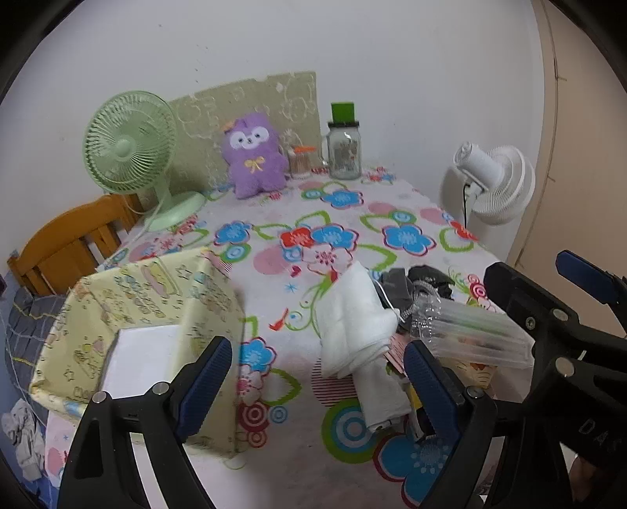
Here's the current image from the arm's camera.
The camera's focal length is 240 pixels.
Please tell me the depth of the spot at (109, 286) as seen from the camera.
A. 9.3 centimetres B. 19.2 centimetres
B
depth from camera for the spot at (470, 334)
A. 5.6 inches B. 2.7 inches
A
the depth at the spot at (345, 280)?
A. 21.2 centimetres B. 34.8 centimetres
A
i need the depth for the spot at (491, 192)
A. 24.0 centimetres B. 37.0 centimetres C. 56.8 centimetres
C
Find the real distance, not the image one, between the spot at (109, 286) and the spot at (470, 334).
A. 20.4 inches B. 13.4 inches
B
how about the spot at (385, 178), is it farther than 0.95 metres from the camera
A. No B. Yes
A
